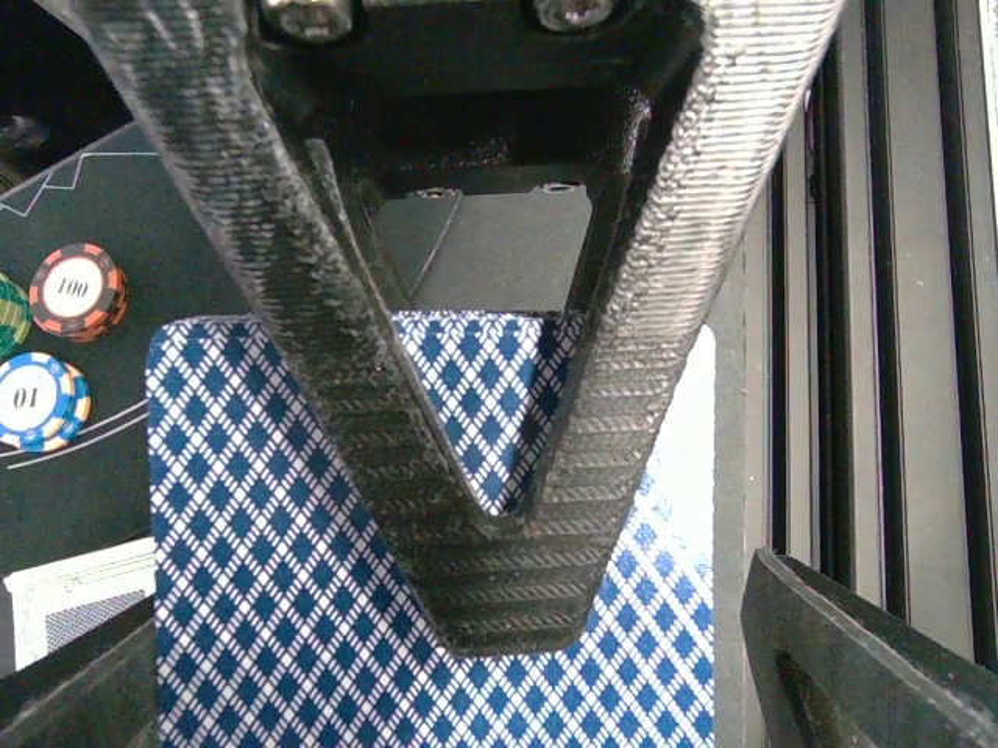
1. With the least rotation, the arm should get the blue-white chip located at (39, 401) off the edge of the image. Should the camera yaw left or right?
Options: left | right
right
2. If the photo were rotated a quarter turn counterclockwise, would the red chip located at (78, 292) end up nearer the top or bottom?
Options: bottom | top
bottom
